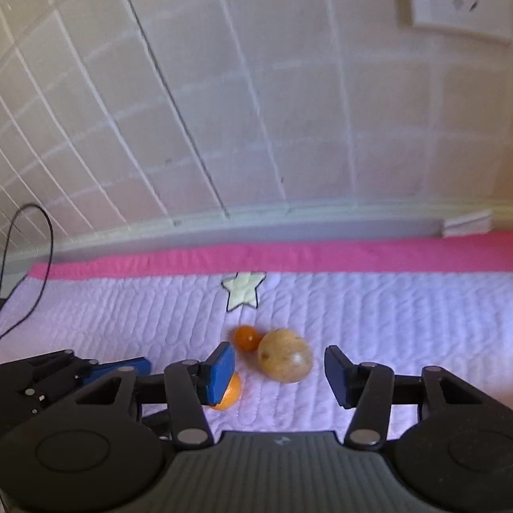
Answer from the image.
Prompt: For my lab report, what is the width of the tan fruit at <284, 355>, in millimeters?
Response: 41 millimetres.

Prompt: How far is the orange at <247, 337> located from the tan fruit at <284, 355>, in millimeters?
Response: 47 millimetres.

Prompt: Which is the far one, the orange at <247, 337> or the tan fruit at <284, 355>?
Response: The orange.

